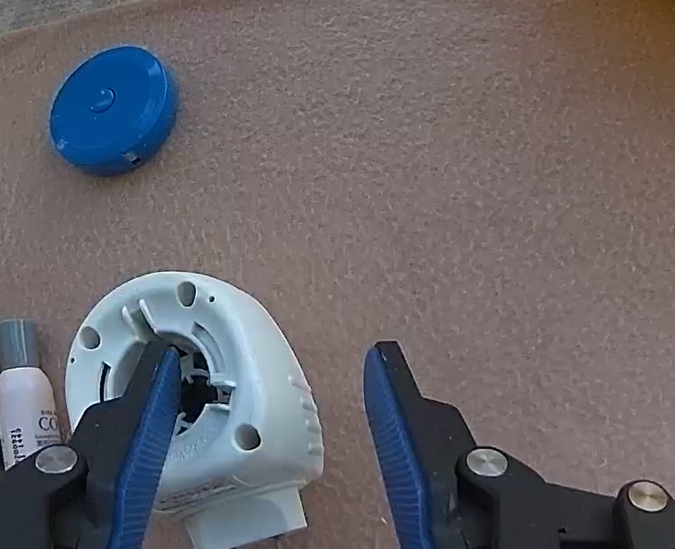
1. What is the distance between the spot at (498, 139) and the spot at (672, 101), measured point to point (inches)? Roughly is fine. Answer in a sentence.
The straight-line distance between the spot at (498, 139) and the spot at (672, 101) is 3in.
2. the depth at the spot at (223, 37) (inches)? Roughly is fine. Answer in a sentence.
The spot at (223, 37) sits 7in from the camera.
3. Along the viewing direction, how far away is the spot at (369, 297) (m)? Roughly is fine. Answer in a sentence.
The camera is separated from the spot at (369, 297) by 0.16m.
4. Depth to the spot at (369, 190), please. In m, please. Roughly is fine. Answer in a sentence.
The spot at (369, 190) has a depth from the camera of 0.17m.
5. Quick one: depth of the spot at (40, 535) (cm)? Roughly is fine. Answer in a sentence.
The spot at (40, 535) has a depth from the camera of 6cm.
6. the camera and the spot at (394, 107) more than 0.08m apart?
Yes
